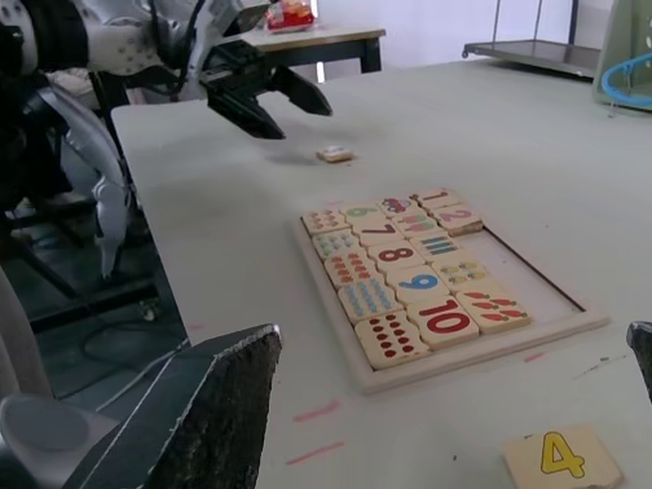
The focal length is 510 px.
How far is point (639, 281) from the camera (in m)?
0.28
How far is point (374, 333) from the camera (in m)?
0.25
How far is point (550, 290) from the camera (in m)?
0.28
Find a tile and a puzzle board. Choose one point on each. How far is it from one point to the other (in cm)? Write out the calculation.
Tile: pixel (563, 465), depth ≈ 17.9 cm
Puzzle board: pixel (528, 311), depth ≈ 25.7 cm
Gap across the image ≈ 5.4 cm
Depth gap = 25.7 − 17.9 = 7.8 cm
Total distance = √(gap across the image² + depth gap²) = √(5.4² + 7.8²) = 9.5 cm
